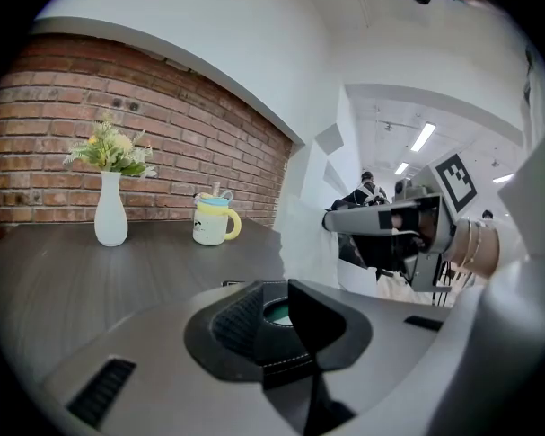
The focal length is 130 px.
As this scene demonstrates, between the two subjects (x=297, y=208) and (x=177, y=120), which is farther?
(x=177, y=120)

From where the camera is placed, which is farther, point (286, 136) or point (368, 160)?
point (368, 160)

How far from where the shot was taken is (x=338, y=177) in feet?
6.973

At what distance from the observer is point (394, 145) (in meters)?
2.670

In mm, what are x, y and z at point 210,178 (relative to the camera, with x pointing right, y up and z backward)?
(-321, 204, -652)

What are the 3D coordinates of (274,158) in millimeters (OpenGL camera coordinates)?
(13, 453, -983)

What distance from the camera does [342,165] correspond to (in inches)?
82.59

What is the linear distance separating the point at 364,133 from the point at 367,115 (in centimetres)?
78.4

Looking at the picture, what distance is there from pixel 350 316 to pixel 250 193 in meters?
0.899

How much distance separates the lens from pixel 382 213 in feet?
0.369

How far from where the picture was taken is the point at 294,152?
109.3 centimetres

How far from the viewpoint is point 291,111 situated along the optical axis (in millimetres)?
763

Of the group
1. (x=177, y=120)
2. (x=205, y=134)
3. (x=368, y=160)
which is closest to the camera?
(x=177, y=120)

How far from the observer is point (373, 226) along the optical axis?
4.60 inches

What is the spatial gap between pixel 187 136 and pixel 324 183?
82.36 inches

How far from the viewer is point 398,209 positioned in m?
0.104

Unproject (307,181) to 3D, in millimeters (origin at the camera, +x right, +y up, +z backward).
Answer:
(297, 313, -1105)

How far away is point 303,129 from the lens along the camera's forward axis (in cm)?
94.0

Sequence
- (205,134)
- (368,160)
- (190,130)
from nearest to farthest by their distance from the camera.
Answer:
(190,130) → (205,134) → (368,160)

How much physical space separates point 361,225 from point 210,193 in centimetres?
70.7

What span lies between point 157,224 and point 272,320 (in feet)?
1.951

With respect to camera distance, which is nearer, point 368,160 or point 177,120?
point 177,120

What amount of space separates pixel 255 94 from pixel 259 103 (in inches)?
2.69
